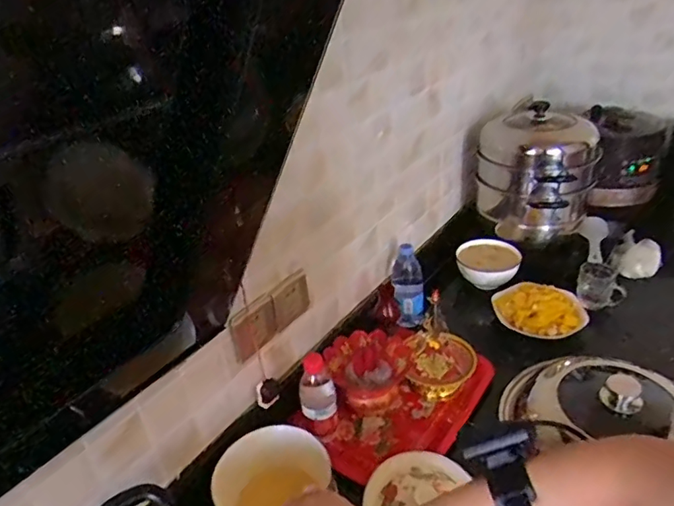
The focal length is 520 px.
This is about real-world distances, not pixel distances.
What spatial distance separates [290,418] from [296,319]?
0.172 meters

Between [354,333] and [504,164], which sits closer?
[354,333]

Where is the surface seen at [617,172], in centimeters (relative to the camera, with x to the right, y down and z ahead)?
(85.4, -24.6, 158.1)

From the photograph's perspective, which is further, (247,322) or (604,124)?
(604,124)

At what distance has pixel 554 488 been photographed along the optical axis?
43.8 centimetres

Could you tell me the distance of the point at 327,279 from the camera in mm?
988

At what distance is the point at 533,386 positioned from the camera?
0.988 meters

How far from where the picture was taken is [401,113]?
1060 mm

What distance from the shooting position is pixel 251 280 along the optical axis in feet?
2.614

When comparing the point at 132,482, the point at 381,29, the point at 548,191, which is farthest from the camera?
the point at 548,191

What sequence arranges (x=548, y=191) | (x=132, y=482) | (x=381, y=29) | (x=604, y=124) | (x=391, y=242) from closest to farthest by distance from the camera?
1. (x=132, y=482)
2. (x=381, y=29)
3. (x=391, y=242)
4. (x=548, y=191)
5. (x=604, y=124)

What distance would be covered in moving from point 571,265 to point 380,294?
64.3cm

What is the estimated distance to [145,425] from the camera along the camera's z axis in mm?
703

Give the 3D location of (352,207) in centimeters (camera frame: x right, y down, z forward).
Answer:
(3.2, -9.1, 104.5)

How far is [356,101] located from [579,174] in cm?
63.1

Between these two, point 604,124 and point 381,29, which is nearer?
point 381,29

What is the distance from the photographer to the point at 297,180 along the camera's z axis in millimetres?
859

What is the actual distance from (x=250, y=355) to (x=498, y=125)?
2.657 feet

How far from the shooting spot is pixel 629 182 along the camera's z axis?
138.7 centimetres

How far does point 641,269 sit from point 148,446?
1.169 metres

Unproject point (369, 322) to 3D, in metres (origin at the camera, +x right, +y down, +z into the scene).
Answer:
(0.064, 0.137, 1.034)

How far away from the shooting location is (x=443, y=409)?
3.304 ft

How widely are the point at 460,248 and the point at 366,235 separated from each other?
1.516ft
